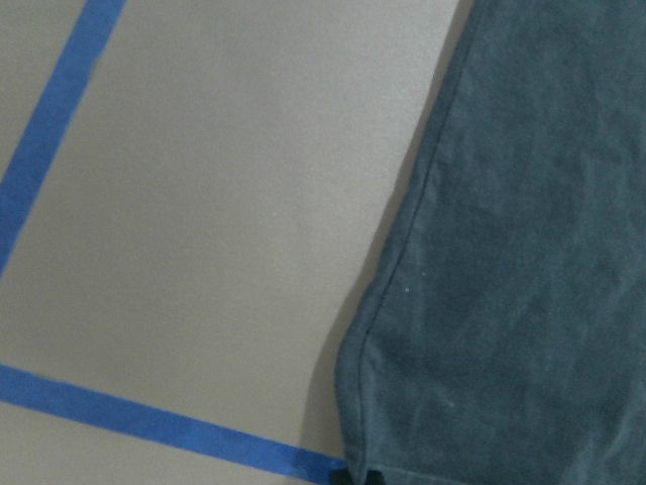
Input: Less than 30 cm from the camera: is that where the spot at pixel (268, 121) is?
Output: Yes.
Input: I want to know how far the spot at pixel (245, 157) is from the camera.
Output: 15.6 cm.
Input: Say the depth of the spot at pixel (404, 107).
Output: 17.2 cm.
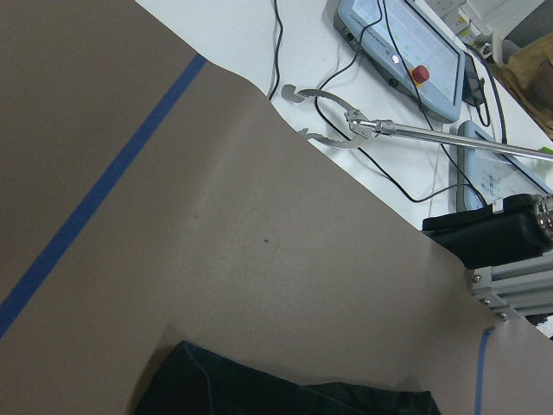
Input: Less than 18 cm from the camera: is that where the spot at pixel (108, 49) is?
Output: No.
Input: I want to know how far the spot at pixel (185, 399) is from the camera.
Output: 23.2 cm.
Input: Say the depth of the spot at pixel (344, 107).
Output: 57.2 cm.
